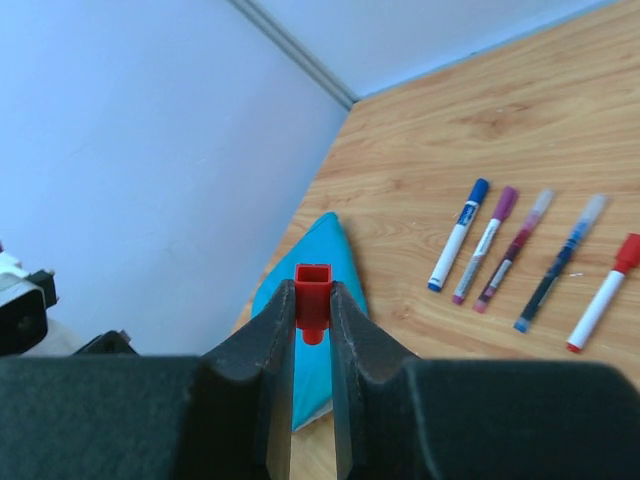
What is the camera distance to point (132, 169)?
72.3 centimetres

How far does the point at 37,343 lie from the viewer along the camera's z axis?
223mm

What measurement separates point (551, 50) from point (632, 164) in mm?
234

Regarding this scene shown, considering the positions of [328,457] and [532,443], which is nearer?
[532,443]

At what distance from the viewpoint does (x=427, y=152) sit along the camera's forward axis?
0.587 metres

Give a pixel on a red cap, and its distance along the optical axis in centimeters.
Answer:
(314, 284), 13.4 centimeters

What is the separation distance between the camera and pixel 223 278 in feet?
2.709

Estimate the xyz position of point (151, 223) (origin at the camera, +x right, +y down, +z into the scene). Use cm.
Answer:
(-31.9, -2.7, 74.7)

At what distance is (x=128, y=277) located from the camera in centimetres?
73.2

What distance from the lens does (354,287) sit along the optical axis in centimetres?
51.6

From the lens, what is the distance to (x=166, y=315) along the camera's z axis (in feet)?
2.532

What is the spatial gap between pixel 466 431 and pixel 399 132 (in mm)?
693

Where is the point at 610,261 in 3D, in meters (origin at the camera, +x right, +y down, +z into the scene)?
(0.240, 0.020, 0.315)

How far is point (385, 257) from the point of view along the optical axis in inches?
21.01

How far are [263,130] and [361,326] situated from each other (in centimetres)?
80.5

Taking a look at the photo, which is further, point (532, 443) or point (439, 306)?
point (439, 306)

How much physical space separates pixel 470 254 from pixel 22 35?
0.762 metres

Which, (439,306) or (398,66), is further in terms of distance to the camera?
(398,66)
